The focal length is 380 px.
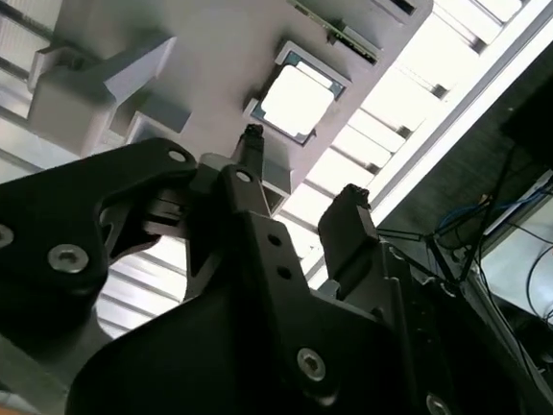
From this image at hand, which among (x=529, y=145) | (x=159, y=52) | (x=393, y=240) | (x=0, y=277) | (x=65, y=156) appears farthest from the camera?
(x=393, y=240)

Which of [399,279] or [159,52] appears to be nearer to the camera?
[399,279]

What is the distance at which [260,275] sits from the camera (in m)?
0.076

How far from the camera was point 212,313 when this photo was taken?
0.072 meters

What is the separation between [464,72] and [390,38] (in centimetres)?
6.7

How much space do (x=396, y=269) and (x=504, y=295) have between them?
5.079ft

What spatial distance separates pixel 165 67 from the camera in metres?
0.279

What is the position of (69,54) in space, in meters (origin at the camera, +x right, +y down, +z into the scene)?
(-0.147, -0.109, 0.264)

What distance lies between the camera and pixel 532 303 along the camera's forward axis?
142.1 centimetres

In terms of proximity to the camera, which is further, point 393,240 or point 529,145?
point 393,240

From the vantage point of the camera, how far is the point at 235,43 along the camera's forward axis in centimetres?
27.0

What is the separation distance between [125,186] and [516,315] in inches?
73.55

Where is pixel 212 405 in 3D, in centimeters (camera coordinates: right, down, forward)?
(-1.0, 3.0, 5.8)

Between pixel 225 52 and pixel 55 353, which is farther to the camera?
pixel 225 52

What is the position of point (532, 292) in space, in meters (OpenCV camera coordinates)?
(0.932, 0.310, 1.392)

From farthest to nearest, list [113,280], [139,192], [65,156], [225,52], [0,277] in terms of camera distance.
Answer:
1. [113,280]
2. [65,156]
3. [225,52]
4. [139,192]
5. [0,277]

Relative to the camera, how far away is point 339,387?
2.49 inches

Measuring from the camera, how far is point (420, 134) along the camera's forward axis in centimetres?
31.5

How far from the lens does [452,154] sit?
1.245 m

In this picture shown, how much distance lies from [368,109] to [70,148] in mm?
222

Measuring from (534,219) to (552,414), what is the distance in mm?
1348

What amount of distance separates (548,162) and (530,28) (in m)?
0.913

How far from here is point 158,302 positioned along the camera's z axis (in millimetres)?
423
